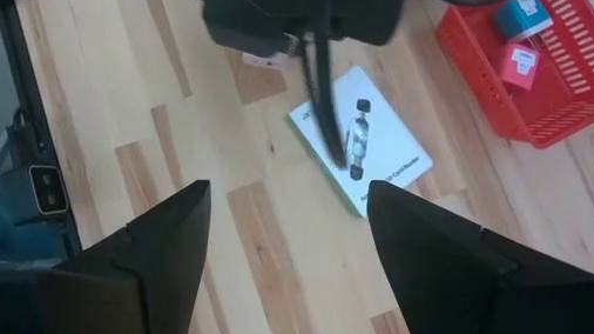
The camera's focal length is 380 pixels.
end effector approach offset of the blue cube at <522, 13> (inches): 10.9
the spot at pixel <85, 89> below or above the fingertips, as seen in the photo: above
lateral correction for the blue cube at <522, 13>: right
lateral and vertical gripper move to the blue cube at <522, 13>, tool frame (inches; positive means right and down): [9.6, -1.2]
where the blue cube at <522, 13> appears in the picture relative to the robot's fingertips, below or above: above
